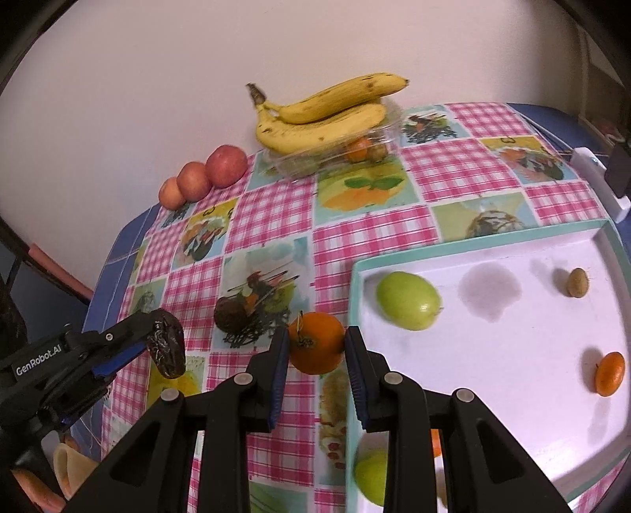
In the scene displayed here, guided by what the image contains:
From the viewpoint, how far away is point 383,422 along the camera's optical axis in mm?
65

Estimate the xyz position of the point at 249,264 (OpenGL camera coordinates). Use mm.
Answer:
(-75, 8, -272)

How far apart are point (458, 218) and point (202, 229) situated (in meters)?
0.348

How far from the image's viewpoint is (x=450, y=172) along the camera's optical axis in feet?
0.739

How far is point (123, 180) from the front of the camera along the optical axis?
18.35 inches

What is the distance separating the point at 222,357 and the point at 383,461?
0.183m

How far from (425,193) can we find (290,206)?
0.160 m

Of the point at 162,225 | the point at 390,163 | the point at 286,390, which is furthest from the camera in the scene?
the point at 162,225

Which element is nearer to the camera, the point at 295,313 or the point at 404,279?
the point at 404,279

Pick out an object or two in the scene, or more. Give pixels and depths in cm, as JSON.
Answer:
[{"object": "tray", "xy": [473, 247], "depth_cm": 16.4}, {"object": "orange", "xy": [318, 347], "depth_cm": 11.8}, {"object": "green fruit", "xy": [408, 300], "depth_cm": 15.2}]

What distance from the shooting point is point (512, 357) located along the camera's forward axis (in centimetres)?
12.7

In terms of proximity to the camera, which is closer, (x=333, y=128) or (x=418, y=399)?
(x=418, y=399)

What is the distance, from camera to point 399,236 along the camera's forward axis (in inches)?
8.44

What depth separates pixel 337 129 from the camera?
0.248 meters

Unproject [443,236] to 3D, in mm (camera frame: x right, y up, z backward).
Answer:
(117, 31, -196)

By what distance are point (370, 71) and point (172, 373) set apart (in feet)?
1.524

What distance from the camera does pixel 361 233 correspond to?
0.232 meters

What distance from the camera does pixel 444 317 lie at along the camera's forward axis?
0.166 meters
